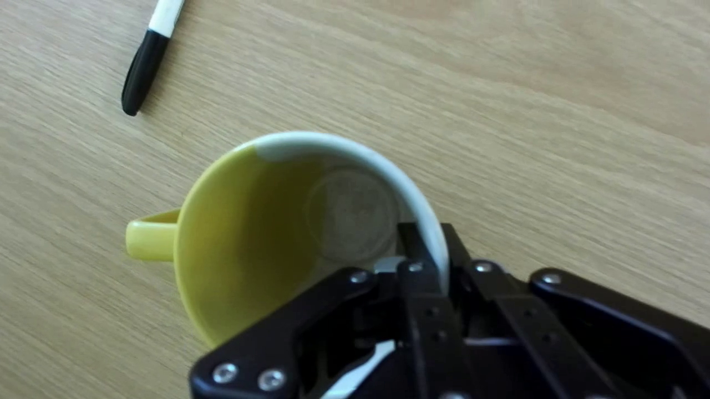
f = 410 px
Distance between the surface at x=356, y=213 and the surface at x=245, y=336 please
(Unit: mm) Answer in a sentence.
The Euclidean distance from the surface at x=356, y=213 to the surface at x=245, y=336 measures 149 mm.
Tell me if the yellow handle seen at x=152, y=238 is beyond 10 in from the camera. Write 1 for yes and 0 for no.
0
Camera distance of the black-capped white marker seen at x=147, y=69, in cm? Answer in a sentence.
Along the camera's viewing axis, the black-capped white marker seen at x=147, y=69 is 24.7 cm out.
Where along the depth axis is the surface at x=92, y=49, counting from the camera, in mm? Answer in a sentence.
The camera is separated from the surface at x=92, y=49 by 262 mm.
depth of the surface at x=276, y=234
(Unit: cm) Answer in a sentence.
Along the camera's viewing axis, the surface at x=276, y=234 is 21.7 cm out.
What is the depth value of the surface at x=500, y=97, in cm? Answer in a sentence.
Looking through the camera, the surface at x=500, y=97 is about 22.4 cm away.
